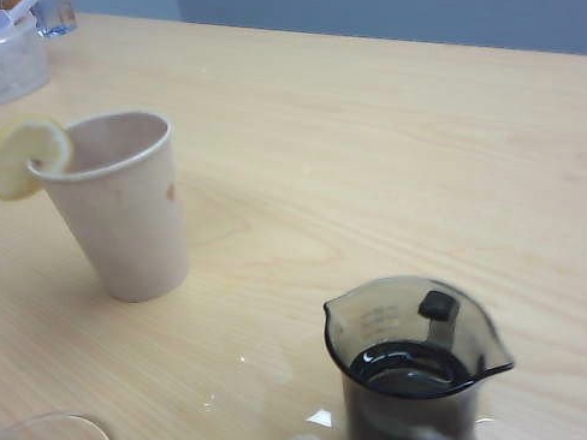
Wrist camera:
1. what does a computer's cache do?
it keeps often-used data close by so it can be fetched faster.
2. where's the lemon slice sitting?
the lemon slice is on the rim of the paper cup.
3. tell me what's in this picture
a pale paper cup with a lemon slice on its rim and a dark see-through measuring cup with liquid in it are on a light wooden table with some wet spots.
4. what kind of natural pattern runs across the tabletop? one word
grain
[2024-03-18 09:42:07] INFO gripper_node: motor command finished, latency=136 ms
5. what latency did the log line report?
136 ms
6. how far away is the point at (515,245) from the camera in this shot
Roughly 32.5 cm.
